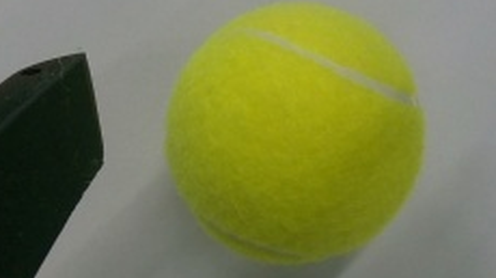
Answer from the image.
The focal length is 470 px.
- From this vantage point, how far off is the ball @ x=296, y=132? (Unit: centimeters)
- 9.2 cm
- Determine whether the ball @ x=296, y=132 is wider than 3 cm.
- yep
